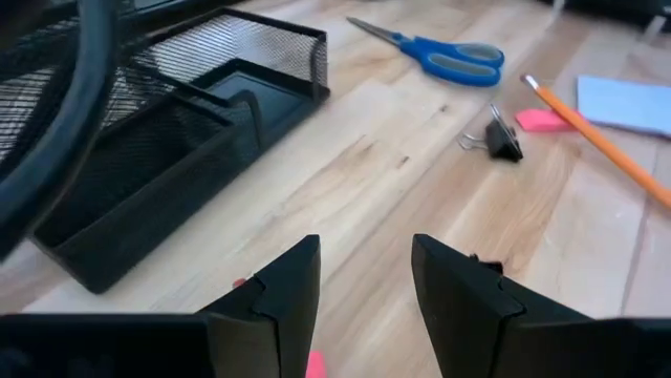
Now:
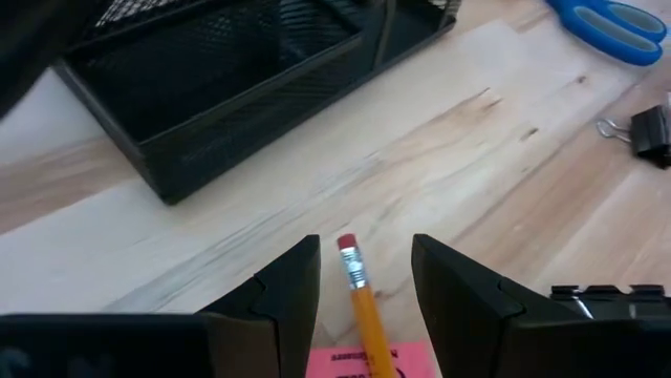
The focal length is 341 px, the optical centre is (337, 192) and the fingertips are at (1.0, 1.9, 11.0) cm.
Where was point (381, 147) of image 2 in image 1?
[276, 205]
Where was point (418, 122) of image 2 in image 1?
[307, 177]
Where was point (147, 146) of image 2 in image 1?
[65, 248]
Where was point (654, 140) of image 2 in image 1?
[499, 142]
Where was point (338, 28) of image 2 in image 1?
[218, 125]
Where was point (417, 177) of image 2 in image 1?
[309, 221]
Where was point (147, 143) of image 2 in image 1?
[64, 245]
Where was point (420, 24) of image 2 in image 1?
[301, 100]
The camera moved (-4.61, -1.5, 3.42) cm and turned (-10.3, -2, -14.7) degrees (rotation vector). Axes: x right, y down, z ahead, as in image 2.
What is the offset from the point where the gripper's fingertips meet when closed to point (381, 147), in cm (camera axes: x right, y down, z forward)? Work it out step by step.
Same point in image 1: (276, 205)
Lens distortion: small
Corrected for the turn = (276, 205) rotated by (10.3, 2, 14.7) degrees = (294, 130)
Disparity in x = 294 - 381 = -87 px
Pixels from centre = 294 - 337 = -43 px
Depth = (focal length · move right - pixels from centre · move ahead) / disparity = (341 · (-4.61) - (-43) · 3.42) / (-87) = (-1572.01 - (-147.06)) / (-87) = -1424.95 / (-87) = 16.4 cm
Right of the camera = (x - centre x) · depth / focal length = (381 - 337) · 16.4 / 341 = 2.1 cm
Down from the camera = (y - centre y) · depth / focal length = (147 - 192) · 16.4 / 341 = -2.2 cm
Offset = (right, down, depth) - fingertips = (2.1, -2.2, 16.4) - (1.0, 1.9, 11.0) = (1.1, -4.1, 5.4) cm
Would the fingertips close on that exact spot? no
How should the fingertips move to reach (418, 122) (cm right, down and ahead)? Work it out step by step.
Same point in image 1: (307, 177)
Lens distortion: small
Corrected for the turn = (307, 177) rotated by (10.3, 2, 14.7) degrees = (331, 109)
Disparity in x = 331 - 418 = -87 px
Pixels from centre = 331 - 337 = -6 px
Depth = (focal length · move right - pixels from centre · move ahead) / disparity = (341 · (-4.61) - (-6) · 3.42) / (-87) = (-1572.01 - (-20.52)) / (-87) = -1551.49 / (-87) = 17.8 cm
Right of the camera = (x - centre x) · depth / focal length = (418 - 337) · 17.8 / 341 = 4.2 cm
Down from the camera = (y - centre y) · depth / focal length = (122 - 192) · 17.8 / 341 = -3.7 cm
Offset = (right, down, depth) - fingertips = (4.2, -3.7, 17.8) - (1.0, 1.9, 11.0) = (3.2, -5.6, 6.8) cm
Would the fingertips close on that exact spot? no
